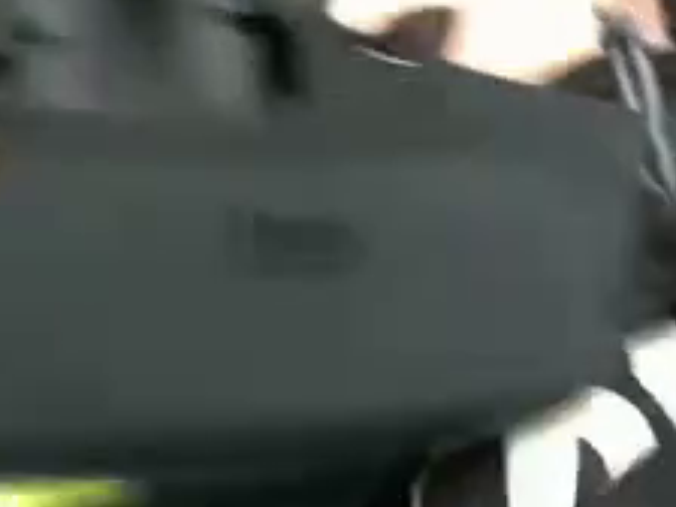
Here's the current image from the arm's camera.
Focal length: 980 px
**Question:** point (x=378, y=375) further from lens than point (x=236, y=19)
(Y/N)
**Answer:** N.

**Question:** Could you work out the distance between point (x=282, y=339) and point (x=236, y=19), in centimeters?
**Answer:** About 9 cm.

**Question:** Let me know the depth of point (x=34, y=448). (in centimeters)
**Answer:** About 8 cm.

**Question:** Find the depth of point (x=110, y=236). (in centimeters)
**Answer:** About 8 cm.

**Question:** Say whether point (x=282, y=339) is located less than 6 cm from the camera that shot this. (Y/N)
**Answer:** N.

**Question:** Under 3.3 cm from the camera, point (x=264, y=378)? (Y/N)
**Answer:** N.

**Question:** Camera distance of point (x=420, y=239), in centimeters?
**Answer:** About 9 cm.

